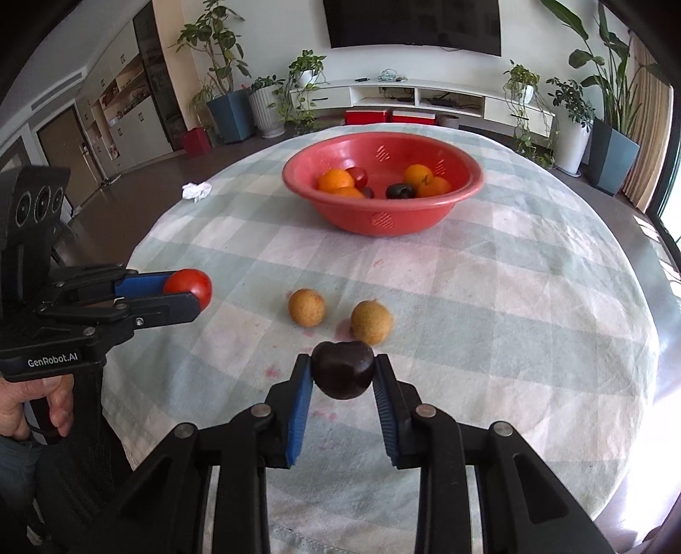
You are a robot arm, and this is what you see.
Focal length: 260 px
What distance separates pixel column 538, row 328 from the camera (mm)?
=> about 155mm
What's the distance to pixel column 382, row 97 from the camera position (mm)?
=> about 1711mm
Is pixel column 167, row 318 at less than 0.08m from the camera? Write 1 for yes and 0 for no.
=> 0
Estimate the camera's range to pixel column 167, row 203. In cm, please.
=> about 159.7cm
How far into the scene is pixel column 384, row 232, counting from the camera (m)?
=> about 0.219m
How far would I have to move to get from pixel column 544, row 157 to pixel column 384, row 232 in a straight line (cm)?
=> about 192.3cm
